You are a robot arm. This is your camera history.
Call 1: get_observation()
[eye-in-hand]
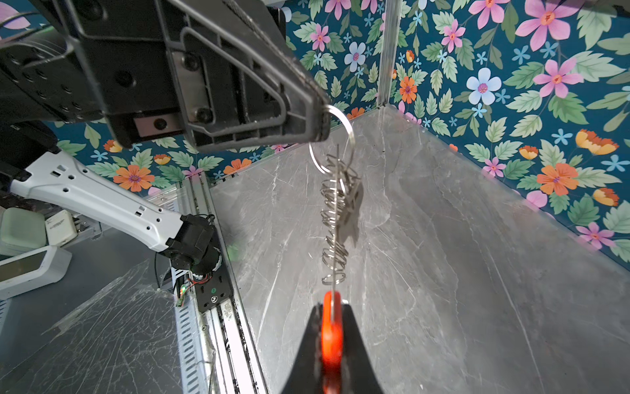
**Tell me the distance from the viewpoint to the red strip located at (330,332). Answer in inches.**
2.9 inches

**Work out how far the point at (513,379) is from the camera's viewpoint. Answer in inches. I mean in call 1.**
14.6 inches

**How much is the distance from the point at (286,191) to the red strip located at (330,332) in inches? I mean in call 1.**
23.3 inches

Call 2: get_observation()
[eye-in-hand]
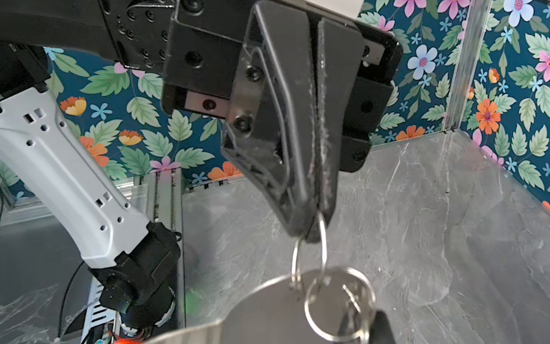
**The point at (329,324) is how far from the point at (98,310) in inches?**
22.7 inches

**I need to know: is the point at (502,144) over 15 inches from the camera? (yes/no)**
yes

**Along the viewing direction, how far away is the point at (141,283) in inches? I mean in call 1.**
19.9 inches

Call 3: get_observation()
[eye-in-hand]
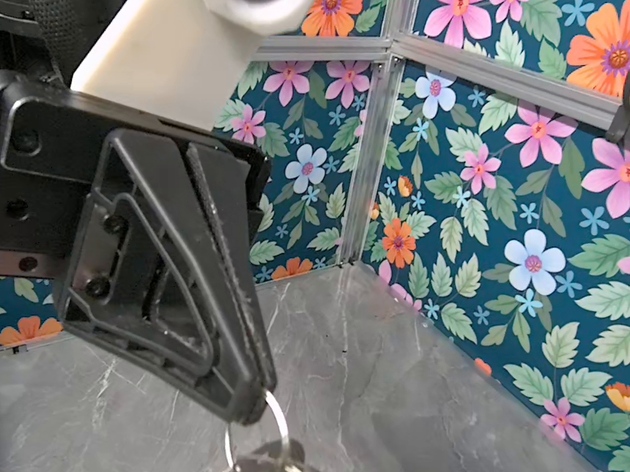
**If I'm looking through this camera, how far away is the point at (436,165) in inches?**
33.9 inches

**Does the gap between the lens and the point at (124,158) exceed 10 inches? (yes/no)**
no

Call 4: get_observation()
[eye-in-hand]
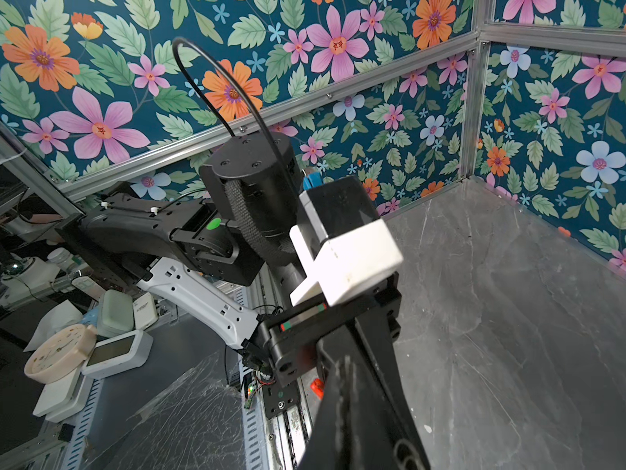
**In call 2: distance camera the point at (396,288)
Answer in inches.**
22.0 inches

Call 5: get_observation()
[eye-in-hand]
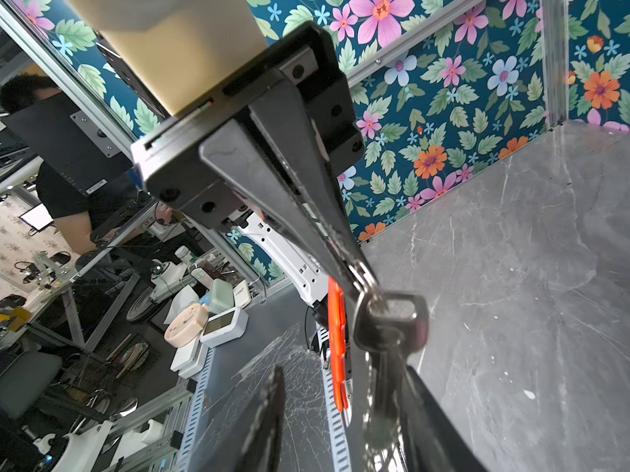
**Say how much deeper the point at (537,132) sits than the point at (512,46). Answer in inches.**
4.6 inches

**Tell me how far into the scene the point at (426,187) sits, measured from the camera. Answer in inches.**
31.6 inches

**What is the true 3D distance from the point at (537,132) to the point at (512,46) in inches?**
10.3 inches

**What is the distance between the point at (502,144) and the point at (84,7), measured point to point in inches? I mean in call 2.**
33.6 inches

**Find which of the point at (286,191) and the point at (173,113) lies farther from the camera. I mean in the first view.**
the point at (286,191)

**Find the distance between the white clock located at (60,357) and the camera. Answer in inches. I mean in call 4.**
27.7 inches

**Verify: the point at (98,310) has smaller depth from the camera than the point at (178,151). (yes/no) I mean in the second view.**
yes

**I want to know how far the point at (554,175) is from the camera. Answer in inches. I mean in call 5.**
22.5 inches

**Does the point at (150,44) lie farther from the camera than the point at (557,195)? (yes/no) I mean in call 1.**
no

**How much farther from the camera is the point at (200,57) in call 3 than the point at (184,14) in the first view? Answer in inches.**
2.7 inches

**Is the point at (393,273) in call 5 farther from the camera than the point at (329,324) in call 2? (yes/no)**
yes

